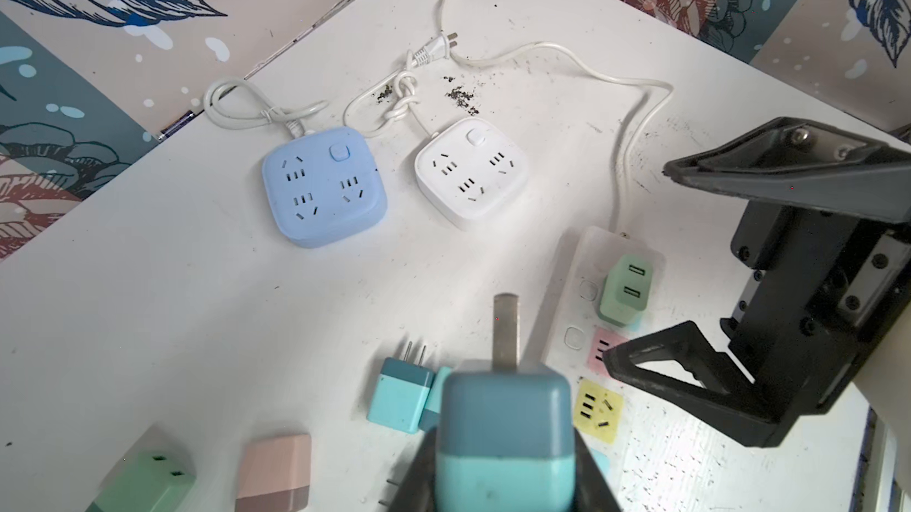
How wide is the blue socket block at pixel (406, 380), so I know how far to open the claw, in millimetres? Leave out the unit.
40
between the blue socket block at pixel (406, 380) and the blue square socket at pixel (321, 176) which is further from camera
blue square socket
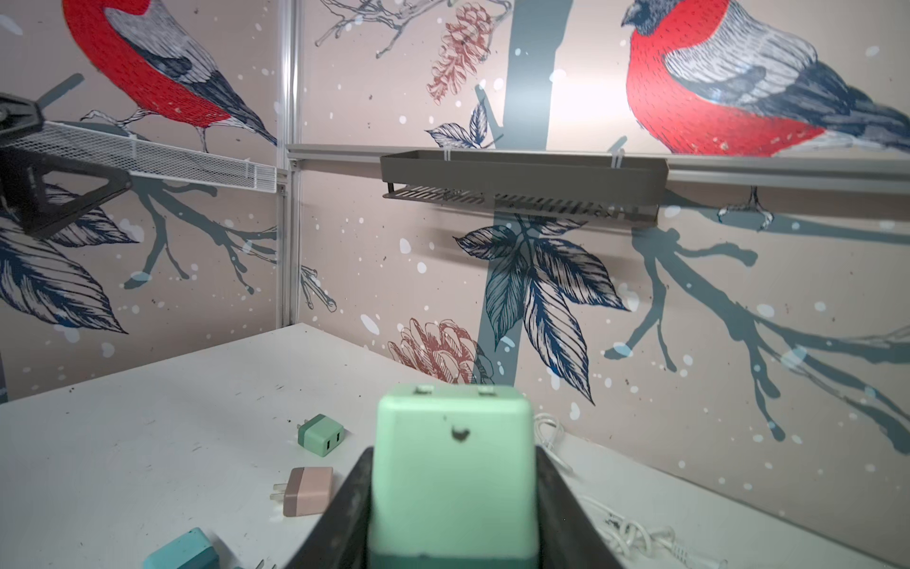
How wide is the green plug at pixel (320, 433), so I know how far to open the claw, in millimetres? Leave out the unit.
54
